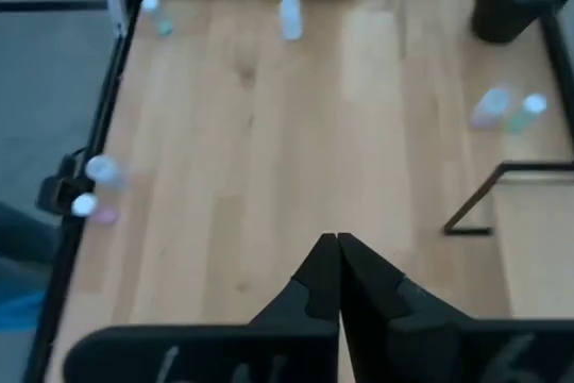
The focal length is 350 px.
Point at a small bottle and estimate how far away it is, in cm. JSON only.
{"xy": [101, 214], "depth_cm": 47.6}
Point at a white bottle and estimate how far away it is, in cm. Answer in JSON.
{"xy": [292, 27], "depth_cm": 57.4}
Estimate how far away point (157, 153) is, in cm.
53.4
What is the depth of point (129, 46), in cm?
61.5
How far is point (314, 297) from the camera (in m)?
0.07
